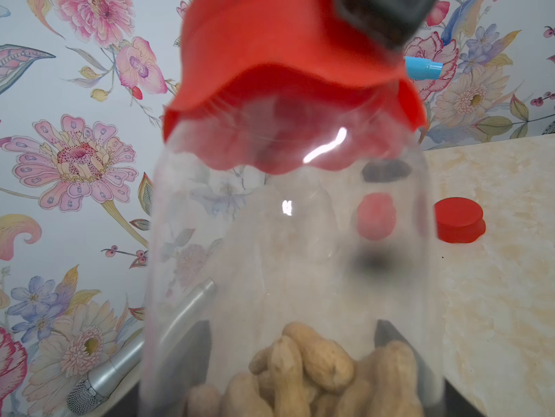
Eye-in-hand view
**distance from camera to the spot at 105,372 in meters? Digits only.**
0.379

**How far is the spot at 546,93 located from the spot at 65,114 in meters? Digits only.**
0.879

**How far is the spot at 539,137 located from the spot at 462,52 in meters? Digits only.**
0.221

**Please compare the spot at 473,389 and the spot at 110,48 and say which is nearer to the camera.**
spot at 473,389

